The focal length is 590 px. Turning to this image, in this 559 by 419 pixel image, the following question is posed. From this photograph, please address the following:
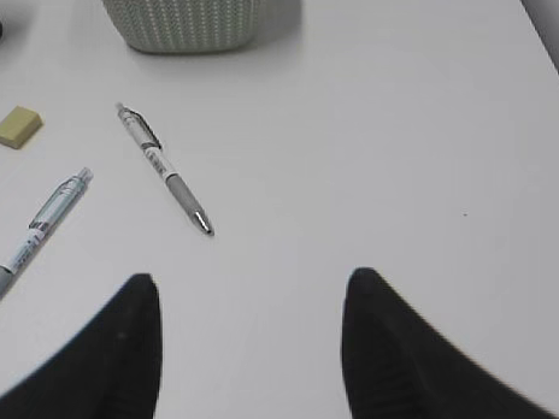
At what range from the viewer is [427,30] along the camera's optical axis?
0.532 meters

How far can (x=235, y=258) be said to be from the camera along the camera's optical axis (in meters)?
0.390

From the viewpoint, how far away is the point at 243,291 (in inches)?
14.76

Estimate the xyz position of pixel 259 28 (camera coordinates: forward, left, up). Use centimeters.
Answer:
(53.3, 1.8, 16.5)

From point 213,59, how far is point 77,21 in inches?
5.43

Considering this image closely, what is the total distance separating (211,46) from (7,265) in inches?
9.61

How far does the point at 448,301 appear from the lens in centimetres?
37.4

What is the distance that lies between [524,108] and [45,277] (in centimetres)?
37.8

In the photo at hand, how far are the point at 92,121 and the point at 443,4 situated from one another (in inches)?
13.28

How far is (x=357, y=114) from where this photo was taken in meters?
0.469

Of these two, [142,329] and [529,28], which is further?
[529,28]

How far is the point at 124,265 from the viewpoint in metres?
0.385

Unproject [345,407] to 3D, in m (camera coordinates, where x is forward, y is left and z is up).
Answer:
(0.335, -0.036, -0.110)

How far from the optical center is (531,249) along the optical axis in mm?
398

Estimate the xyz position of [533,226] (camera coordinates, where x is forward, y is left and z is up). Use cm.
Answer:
(40.8, -17.1, -1.2)

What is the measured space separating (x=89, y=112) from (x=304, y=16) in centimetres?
21.5

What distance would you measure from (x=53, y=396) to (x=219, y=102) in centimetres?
41.5

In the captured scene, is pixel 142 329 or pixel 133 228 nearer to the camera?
pixel 142 329

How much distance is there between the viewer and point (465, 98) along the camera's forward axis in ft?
1.578

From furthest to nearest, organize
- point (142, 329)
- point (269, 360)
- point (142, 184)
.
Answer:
point (142, 184)
point (269, 360)
point (142, 329)

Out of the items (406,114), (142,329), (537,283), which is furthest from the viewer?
(406,114)

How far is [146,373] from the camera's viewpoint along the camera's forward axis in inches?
4.17
